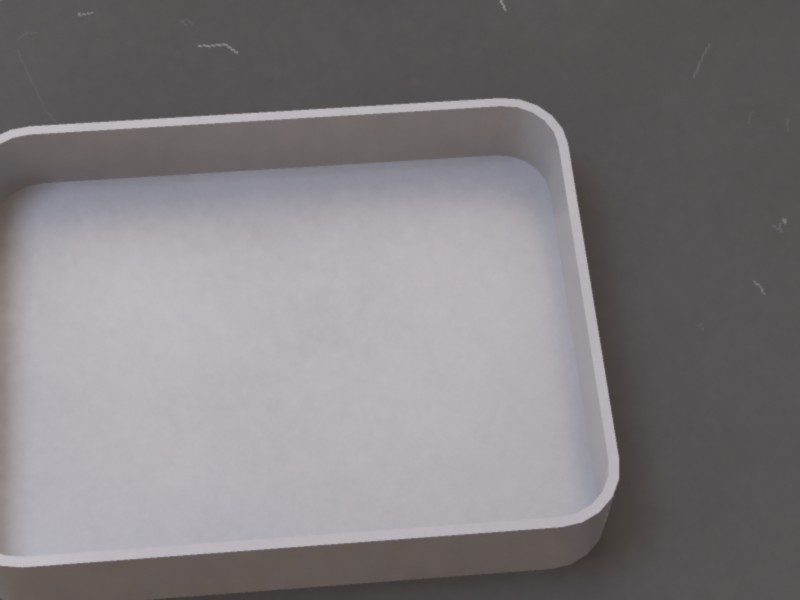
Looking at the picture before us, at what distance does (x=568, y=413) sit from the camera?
0.40 m

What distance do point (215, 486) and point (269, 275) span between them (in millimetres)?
53

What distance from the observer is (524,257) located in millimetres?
416

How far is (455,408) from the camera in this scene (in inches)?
15.60

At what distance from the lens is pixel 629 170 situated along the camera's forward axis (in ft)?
1.42

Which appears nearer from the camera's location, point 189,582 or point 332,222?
point 189,582

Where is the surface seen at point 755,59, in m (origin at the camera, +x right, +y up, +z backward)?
(0.088, 0.060, -0.449)

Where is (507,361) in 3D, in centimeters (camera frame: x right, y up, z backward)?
(2.4, -1.4, -40.2)

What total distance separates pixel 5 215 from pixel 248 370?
7.0cm

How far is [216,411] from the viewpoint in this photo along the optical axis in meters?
0.40

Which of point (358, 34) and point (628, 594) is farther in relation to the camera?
point (358, 34)

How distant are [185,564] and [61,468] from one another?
43 millimetres

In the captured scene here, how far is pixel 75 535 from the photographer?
0.38m

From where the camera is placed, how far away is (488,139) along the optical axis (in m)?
0.42

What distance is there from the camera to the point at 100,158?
41.6 centimetres

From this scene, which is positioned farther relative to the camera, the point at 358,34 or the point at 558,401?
the point at 358,34

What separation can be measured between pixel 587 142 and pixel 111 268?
11.7 cm
